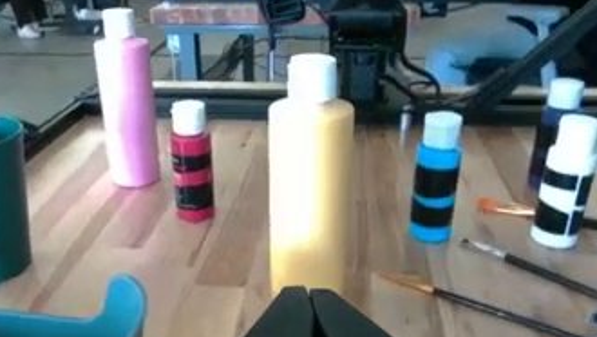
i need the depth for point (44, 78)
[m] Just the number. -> 4.39
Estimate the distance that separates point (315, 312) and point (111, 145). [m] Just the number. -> 0.50
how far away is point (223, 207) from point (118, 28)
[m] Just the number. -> 0.18
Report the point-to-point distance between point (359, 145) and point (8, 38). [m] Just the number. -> 5.66
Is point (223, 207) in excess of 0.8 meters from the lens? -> no
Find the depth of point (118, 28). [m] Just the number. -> 0.52
